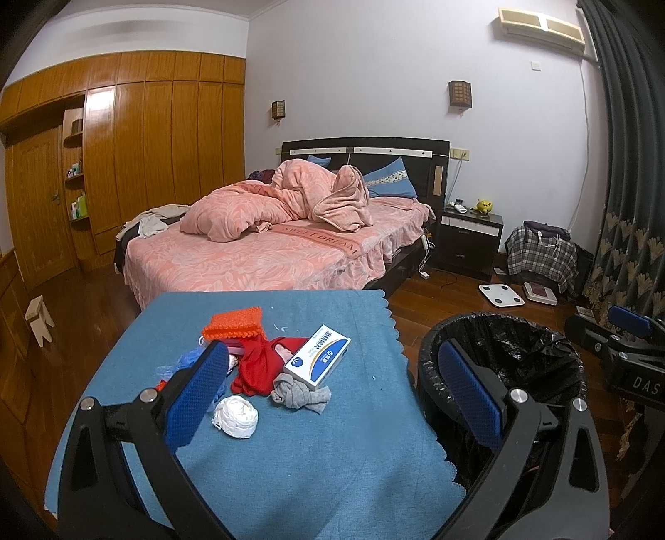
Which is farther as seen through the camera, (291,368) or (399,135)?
(399,135)

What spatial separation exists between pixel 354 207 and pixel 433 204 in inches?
44.40

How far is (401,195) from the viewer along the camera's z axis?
1966mm

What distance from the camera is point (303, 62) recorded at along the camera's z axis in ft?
7.523

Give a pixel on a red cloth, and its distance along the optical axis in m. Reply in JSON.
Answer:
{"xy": [257, 366], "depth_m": 0.340}

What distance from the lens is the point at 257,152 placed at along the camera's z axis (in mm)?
3193

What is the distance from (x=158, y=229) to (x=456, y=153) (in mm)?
2347

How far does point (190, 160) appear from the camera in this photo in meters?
2.696

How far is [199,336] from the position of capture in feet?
1.469

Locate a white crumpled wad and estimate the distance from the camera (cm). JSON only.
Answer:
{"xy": [235, 416], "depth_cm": 26.1}

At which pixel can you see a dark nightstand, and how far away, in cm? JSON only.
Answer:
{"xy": [470, 241], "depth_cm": 170.0}

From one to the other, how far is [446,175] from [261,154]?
8.055 feet

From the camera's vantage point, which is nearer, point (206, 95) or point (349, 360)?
point (349, 360)

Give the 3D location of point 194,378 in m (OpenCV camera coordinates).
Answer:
(-0.052, 0.039, 0.079)

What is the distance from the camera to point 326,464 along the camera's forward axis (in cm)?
24.0

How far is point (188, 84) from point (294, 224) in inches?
111.69

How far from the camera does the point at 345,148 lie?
239.5 cm

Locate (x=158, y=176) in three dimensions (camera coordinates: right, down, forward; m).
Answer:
(-2.116, -1.168, 2.388)

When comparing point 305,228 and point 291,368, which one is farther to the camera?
point 305,228

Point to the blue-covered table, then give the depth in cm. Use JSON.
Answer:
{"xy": [323, 457], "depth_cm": 24.8}

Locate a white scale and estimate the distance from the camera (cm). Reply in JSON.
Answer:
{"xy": [501, 294], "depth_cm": 153.6}

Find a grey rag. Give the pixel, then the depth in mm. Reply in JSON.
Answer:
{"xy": [299, 393], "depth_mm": 303}

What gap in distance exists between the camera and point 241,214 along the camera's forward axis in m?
1.085
